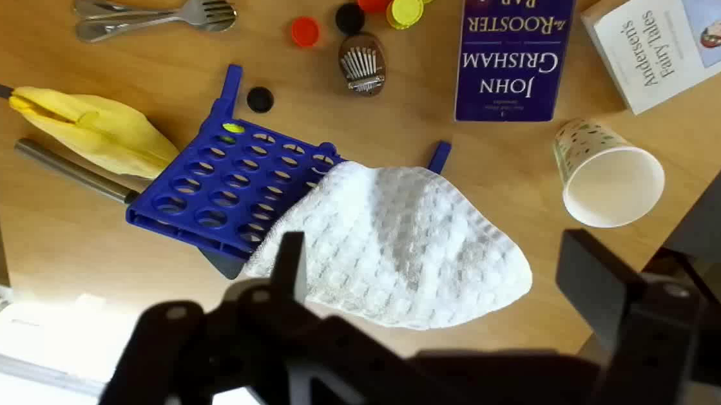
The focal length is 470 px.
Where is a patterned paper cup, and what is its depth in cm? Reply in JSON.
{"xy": [611, 179], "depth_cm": 49.6}
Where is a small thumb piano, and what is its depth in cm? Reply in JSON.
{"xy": [361, 64], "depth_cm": 51.9}
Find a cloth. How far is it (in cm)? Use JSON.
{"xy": [407, 250], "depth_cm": 41.8}
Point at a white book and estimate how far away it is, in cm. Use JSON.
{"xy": [672, 31], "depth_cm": 46.5}
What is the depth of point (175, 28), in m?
0.542
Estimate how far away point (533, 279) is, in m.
0.672
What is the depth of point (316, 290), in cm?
37.3
